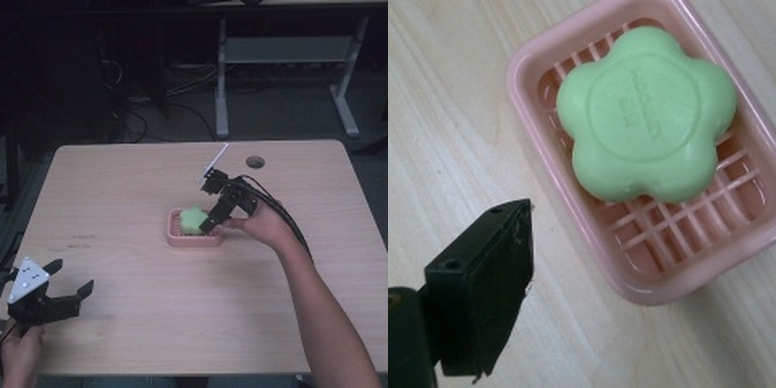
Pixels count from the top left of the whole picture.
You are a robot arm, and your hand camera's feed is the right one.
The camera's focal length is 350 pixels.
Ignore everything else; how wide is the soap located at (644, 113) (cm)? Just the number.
6.4
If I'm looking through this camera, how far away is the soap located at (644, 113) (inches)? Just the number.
4.6
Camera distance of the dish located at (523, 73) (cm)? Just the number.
14.4
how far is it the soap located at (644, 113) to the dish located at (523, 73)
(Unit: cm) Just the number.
6.0
